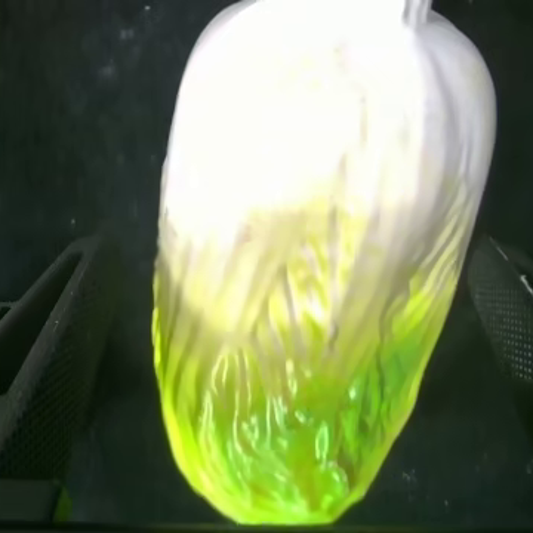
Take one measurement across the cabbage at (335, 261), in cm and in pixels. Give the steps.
Physical span ≈ 7.5 cm
Edge pixels: (159, 228), (457, 285)
Span in pixels = √((457 - 159)² + (285 - 228)²) = 303 px
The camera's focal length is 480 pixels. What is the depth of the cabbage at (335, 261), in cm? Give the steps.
Distance = focal length · physical span / span in pixels = 480 · 7.5 / 303 = 11.9 cm
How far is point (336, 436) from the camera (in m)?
0.126
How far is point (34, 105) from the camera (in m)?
0.158
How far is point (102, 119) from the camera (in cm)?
15.8
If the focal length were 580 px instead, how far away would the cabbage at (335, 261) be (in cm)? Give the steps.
Distance = focal length · physical span / span in pixels = 580 · 7.5 / 303 = 14.4 cm
